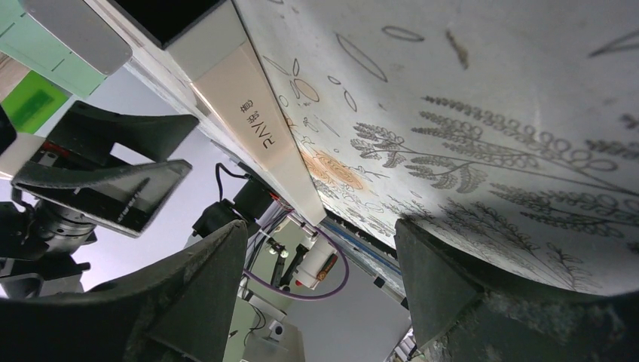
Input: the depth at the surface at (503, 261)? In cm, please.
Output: 11 cm
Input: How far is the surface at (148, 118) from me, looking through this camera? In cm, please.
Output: 34 cm
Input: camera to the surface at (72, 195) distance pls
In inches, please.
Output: 10 in
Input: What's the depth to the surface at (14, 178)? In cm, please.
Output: 24 cm
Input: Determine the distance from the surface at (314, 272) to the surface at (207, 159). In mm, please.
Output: 482 mm
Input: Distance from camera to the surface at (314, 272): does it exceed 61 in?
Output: nope
